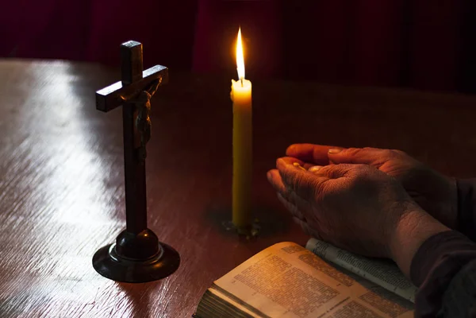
1. What is the true 3D distance from the crucifix seen at x=136, y=131 to the wooden cross seen at x=129, y=125?
around 0.9cm
2. What's the depth of the wooden cross seen at x=129, y=125 in this frame?
around 106.9cm
3. Could you tell me how far apart the lit candle seen at x=241, y=145 and the point at x=406, y=222 really are?
around 22.0cm
4. How far would I have to move to get from the point at x=256, y=216 to the point at x=125, y=257 in a straight line?
around 19.5cm
5. Checking: how far is the crucifix seen at x=136, y=131 from my camera right now?
around 107.0cm
